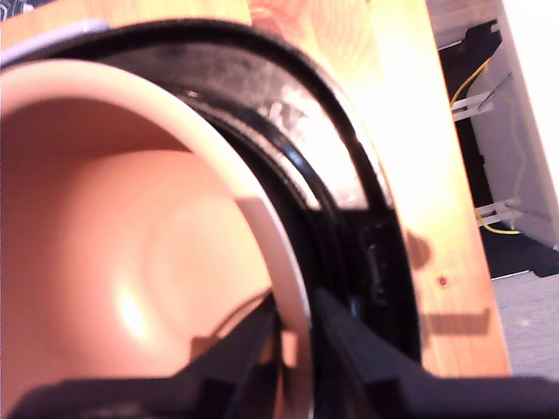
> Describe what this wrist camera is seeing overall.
A close-up view looks down into a round, empty-looking vessel with a smooth interior, next to a shiny round surface with a dark rim. They rest on a wooden surface, and dark, blurry gripper parts show along the bottom edge. Some thin yellow wire and pale fittings are visible beyond the wood on the right.
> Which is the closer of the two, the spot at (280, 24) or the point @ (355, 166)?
The point @ (355, 166)
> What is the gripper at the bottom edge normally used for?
It is used to grasp and hold objects.
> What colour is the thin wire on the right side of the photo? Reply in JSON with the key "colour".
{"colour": "yellow"}
